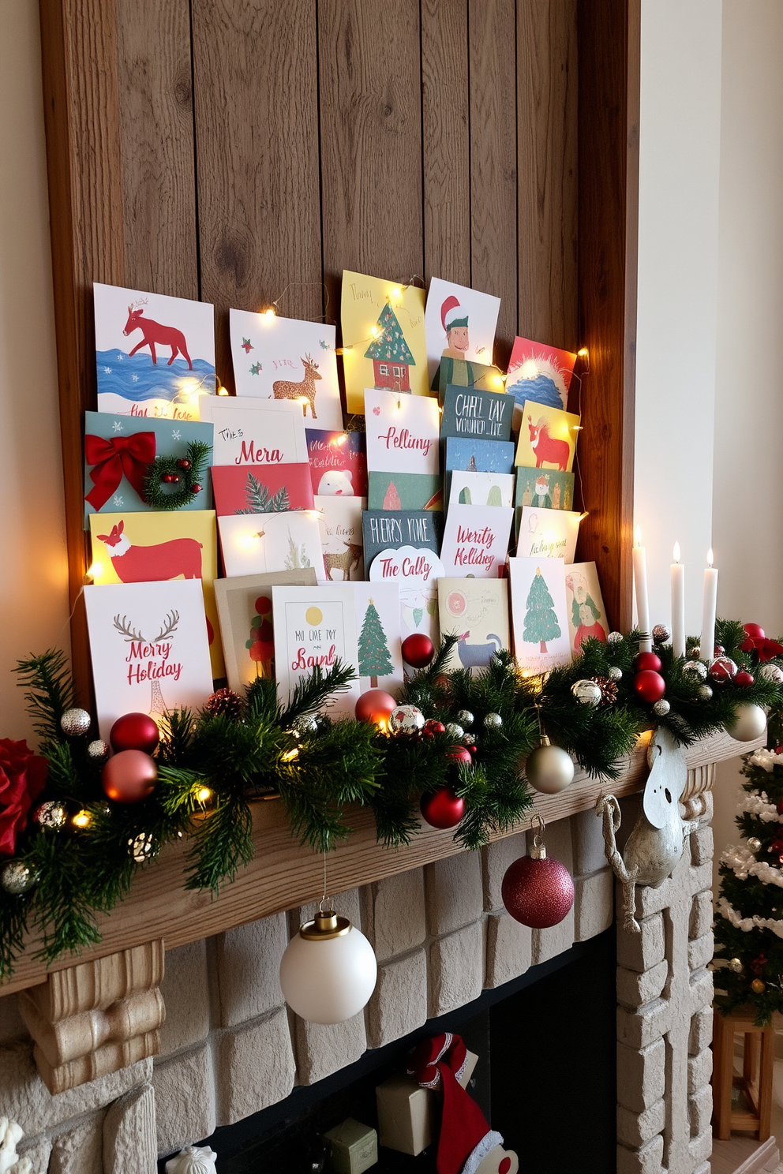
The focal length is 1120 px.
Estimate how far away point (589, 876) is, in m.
1.752
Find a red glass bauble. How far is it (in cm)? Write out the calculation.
Location: (537, 891)
Edges: (508, 868), (565, 914)
Apparent size = √((565 − 508)² + (914 − 868)²) = 73 px
Real size ≈ 9.0 cm
Distance from the camera = focal length × real size / apparent size = 1120 × 9.0 / 73 = 138.1 cm
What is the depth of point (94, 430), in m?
1.132
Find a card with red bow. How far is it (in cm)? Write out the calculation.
Location: (132, 458)
Edges: (84, 476), (211, 433)
Apparent size = √((211 − 84)² + (476 − 433)²) = 134 px
Real size ≈ 13.7 cm
Distance from the camera = focal length × real size / apparent size = 1120 × 13.7 / 134 = 114.5 cm
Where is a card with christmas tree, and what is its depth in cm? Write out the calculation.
Location: (382, 337)
Edges: (376, 277), (387, 390)
Apparent size = √((387 − 376)² + (390 − 277)²) = 114 px
Real size ≈ 14.4 cm
Distance from the camera = focal length × real size / apparent size = 1120 × 14.4 / 114 = 141.5 cm
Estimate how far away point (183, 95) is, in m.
1.230
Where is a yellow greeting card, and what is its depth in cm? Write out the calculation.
Location: (160, 555)
Edges: (91, 514), (214, 593)
Apparent size = √((214 − 91)² + (593 − 514)²) = 146 px
Real size ≈ 15.6 cm
Distance from the camera = focal length × real size / apparent size = 1120 × 15.6 / 146 = 119.7 cm
